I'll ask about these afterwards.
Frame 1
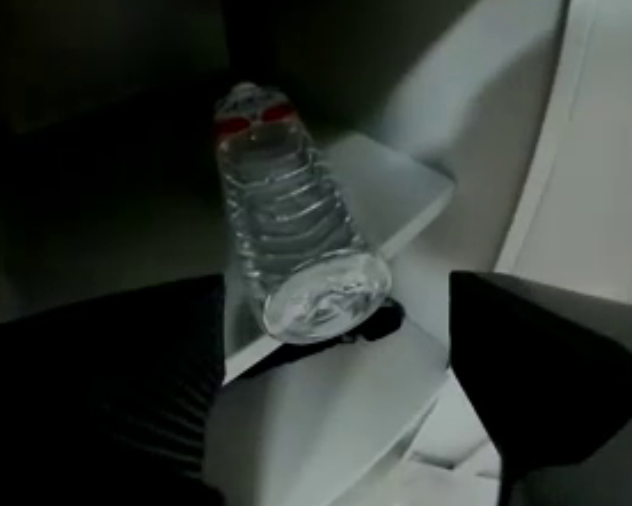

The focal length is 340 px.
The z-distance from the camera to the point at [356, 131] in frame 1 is 29.4 centimetres.
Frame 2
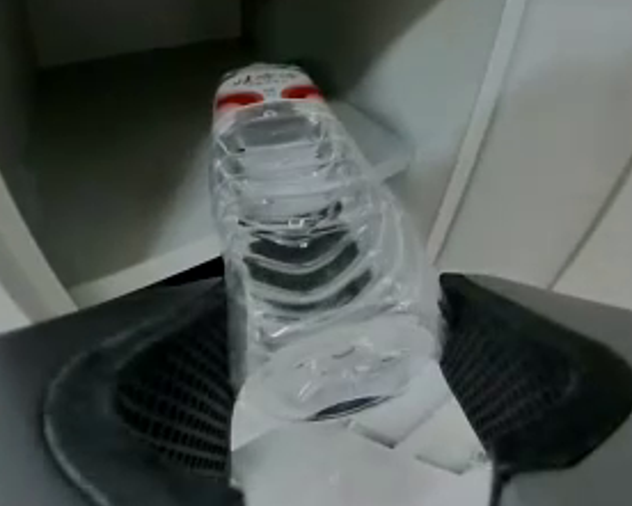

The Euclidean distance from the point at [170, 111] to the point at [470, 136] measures 26.3 centimetres.
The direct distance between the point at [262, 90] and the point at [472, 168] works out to 16.9 centimetres.
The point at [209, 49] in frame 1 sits 38.7 centimetres from the camera.
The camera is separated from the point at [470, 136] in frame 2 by 20.6 centimetres.
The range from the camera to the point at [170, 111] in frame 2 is 29.2 centimetres.
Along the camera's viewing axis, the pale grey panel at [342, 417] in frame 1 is 35.1 centimetres out.
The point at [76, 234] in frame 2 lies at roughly 19.2 centimetres from the camera.
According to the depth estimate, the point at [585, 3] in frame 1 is 9.6 centimetres from the camera.
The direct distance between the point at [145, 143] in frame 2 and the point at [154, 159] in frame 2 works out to 2.5 centimetres.
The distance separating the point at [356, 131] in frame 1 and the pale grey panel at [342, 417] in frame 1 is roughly 27.5 centimetres.
